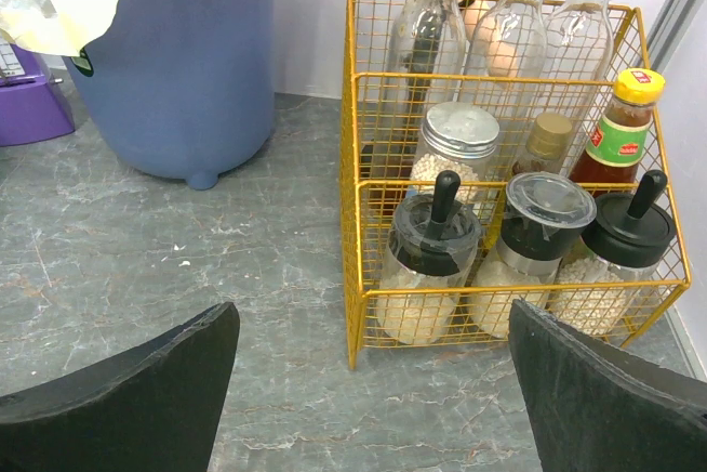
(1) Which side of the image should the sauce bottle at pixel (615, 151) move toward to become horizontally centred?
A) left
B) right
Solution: A
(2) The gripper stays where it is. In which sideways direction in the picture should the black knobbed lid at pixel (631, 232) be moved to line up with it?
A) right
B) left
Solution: B
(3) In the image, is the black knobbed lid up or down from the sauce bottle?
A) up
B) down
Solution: B
